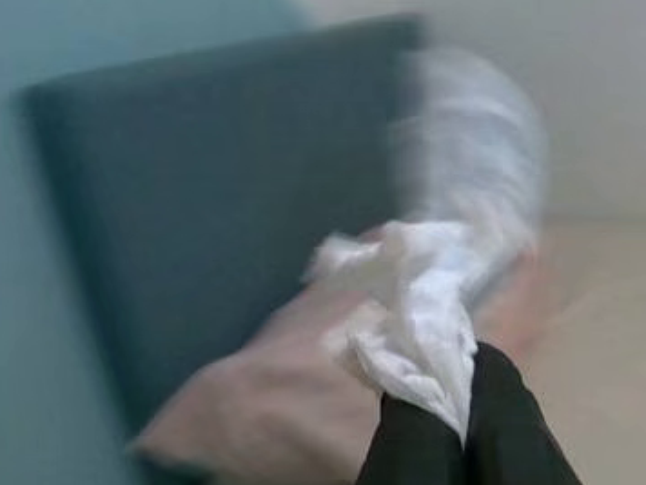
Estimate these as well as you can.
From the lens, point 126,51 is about 95.9 cm away.
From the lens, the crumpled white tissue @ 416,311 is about 9.2 cm away.
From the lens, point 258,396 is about 87.7 cm away.
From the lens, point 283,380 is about 87.2 cm away.
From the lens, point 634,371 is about 91.8 cm away.
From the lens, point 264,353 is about 91.8 cm away.
